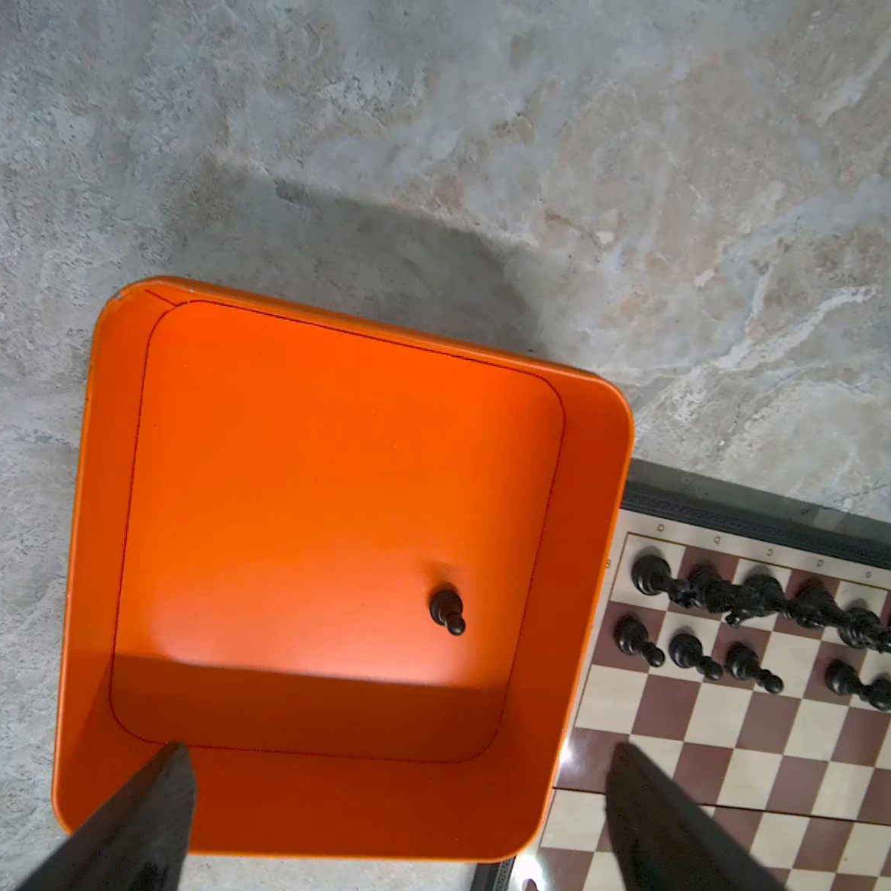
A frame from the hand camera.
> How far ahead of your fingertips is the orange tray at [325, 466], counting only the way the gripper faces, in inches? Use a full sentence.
Along where the gripper points, the separation between its tips and the orange tray is 5.6 inches.
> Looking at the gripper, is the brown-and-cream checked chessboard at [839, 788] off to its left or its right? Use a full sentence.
The lateral correction needed for the brown-and-cream checked chessboard is to the right.
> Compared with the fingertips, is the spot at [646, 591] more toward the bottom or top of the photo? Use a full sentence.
The spot at [646, 591] is nearer the top of the photo than the fingertips.
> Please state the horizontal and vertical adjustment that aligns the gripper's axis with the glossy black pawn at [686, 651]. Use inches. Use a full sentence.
The in-plane displacement from the gripper axis to the glossy black pawn at [686, 651] amounts to 5.5 inches to the right and 3.7 inches down.
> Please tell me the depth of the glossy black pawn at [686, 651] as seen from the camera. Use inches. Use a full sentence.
Seen from the camera, the glossy black pawn at [686, 651] lies at a depth of 9.7 inches.
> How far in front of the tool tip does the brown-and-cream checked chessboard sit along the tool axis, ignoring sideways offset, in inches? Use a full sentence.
The forward offset of the brown-and-cream checked chessboard from the gripper's fingertips along the approach axis is 4.6 inches.
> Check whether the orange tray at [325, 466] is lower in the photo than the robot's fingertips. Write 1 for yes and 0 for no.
0.
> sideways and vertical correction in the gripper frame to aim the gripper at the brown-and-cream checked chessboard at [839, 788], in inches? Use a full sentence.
To line the gripper up with the brown-and-cream checked chessboard at [839, 788] in its own frame, it should move 9.7 inches to the right and 7.3 inches down.
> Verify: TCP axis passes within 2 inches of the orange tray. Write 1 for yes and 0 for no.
1
